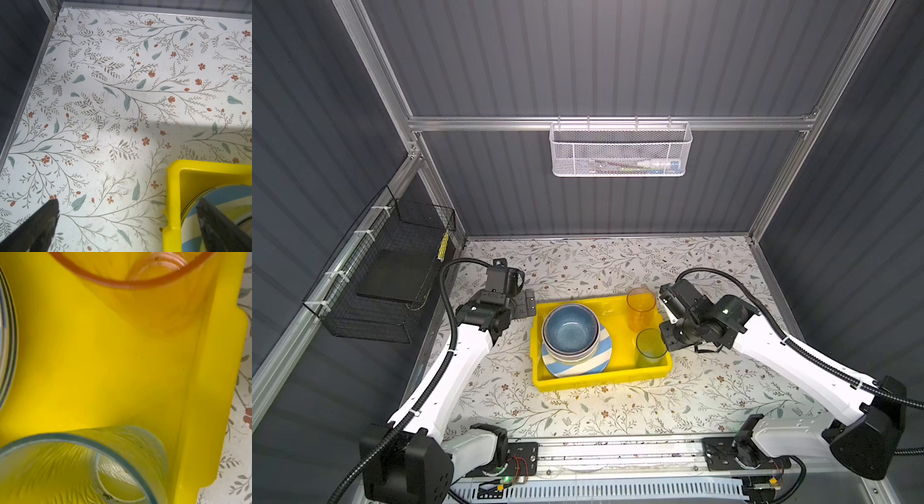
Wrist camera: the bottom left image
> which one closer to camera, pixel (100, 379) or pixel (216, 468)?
pixel (216, 468)
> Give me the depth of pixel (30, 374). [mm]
268
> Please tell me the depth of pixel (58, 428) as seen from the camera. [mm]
261
